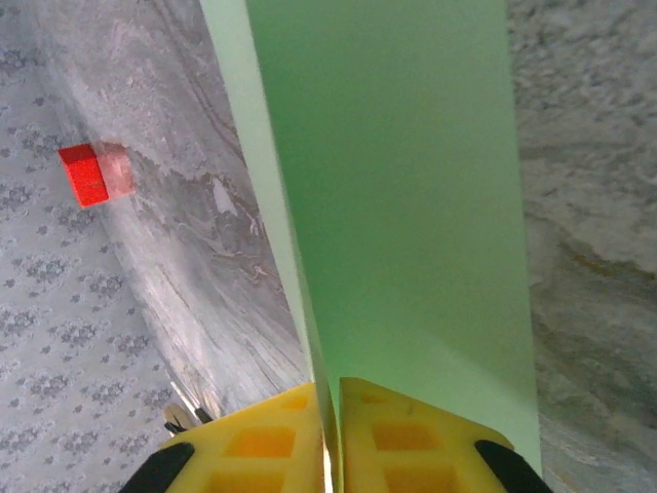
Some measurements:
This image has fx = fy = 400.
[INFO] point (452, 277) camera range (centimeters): 9
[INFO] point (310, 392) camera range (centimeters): 8
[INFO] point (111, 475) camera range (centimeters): 70
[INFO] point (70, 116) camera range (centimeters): 46
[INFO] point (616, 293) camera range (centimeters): 6
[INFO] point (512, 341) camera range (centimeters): 8
